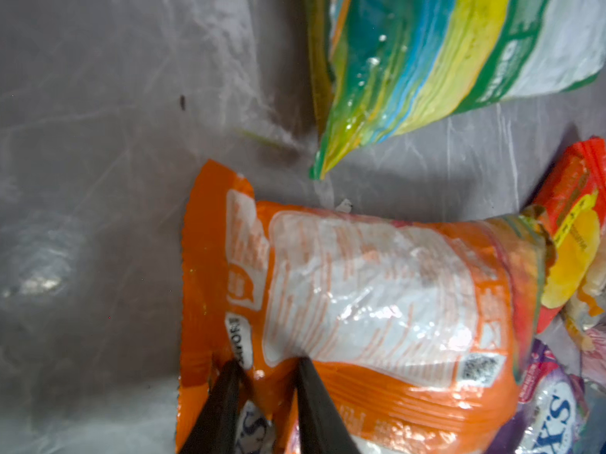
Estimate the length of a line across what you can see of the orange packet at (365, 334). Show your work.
True size ≈ 12.6 cm
Endpoints: (183, 303), (527, 363)
Size in the image = √((527 - 183)² + (363 - 303)²) = 349 px
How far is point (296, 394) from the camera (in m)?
0.085
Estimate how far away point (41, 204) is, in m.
0.068
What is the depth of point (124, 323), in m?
0.084
